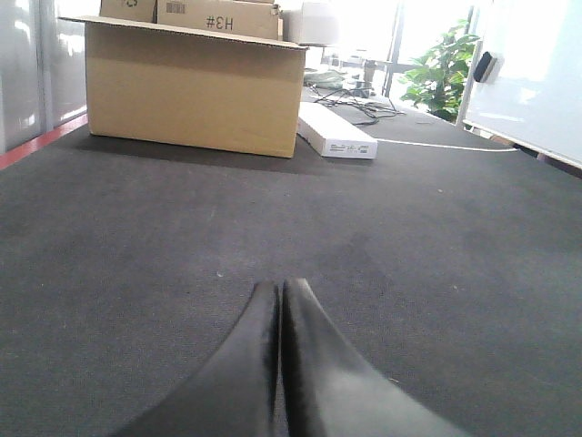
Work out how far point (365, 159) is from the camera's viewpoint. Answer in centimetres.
about 109.1 centimetres
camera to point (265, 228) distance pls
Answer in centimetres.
about 63.2 centimetres
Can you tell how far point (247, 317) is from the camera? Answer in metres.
about 0.093 metres
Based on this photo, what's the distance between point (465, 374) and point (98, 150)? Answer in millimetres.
about 759 millimetres
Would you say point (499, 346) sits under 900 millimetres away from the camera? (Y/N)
Y
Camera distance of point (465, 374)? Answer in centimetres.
about 39.0 centimetres
